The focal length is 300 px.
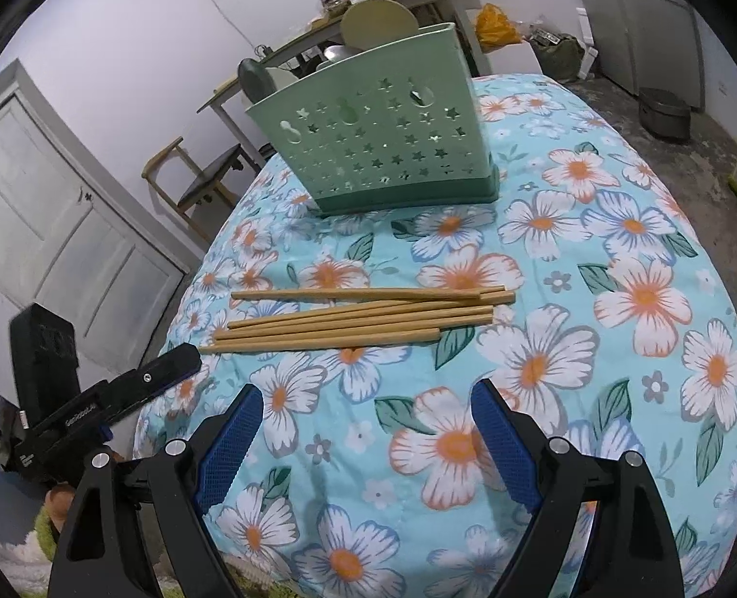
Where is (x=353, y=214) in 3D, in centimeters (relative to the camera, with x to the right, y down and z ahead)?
(-1.4, -8.1, 27.7)

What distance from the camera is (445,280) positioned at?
19.0 centimetres

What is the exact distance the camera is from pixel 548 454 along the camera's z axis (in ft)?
0.211

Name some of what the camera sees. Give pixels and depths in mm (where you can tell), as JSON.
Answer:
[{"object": "flowered tablecloth", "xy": [610, 230], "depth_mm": 148}, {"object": "green perforated utensil holder", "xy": [382, 149], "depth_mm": 215}, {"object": "wooden chair", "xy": [199, 172], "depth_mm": 1470}, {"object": "white door", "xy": [53, 206]}]

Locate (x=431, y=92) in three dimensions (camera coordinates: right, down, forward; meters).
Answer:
(0.042, -0.137, 0.160)

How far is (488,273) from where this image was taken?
179mm

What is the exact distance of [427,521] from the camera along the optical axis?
11.1 centimetres

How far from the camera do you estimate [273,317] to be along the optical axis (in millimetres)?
237

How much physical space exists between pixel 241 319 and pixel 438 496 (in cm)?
21.7

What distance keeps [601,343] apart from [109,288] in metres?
1.964

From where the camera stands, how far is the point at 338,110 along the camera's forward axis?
0.192 meters

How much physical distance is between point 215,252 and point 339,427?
332 millimetres

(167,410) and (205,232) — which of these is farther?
(205,232)

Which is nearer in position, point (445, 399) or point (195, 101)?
point (445, 399)

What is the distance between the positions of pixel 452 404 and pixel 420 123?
18.5cm

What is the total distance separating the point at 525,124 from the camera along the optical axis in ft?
0.773

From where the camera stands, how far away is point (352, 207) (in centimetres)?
28.3
